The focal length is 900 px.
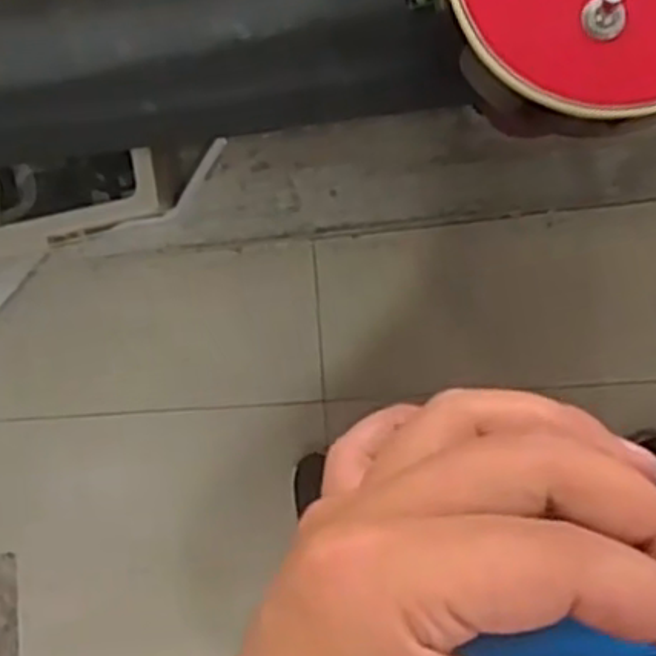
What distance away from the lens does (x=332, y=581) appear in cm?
17.1

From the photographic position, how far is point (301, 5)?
0.512 m

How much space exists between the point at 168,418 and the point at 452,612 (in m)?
1.161

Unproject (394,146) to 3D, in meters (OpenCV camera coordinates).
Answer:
(0.086, -0.246, 1.243)

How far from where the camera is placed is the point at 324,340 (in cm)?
127.2

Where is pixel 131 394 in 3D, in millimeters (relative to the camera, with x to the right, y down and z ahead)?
(-291, 97, 1307)

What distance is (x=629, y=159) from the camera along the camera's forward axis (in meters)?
1.222

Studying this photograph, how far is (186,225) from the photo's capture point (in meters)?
1.276

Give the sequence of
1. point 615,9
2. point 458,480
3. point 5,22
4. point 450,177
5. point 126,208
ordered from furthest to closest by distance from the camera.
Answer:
point 450,177 > point 126,208 > point 5,22 > point 615,9 > point 458,480

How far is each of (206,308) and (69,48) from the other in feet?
2.481

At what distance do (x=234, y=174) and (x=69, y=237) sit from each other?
0.264m

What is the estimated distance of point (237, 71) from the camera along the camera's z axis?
1.726ft

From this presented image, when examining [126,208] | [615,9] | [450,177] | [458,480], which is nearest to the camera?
[458,480]

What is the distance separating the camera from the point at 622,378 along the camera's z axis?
1271mm

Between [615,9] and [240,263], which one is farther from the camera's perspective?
[240,263]

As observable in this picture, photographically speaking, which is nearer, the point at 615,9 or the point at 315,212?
the point at 615,9

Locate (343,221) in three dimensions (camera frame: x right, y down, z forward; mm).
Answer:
(18, -147, 1268)

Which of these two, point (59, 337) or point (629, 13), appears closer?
point (629, 13)

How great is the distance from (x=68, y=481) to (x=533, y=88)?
1.081 metres

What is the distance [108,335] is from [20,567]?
1.233ft

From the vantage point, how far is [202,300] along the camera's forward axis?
1.282 metres

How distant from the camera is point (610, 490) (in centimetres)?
18.9

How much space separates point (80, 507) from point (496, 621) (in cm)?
123.5
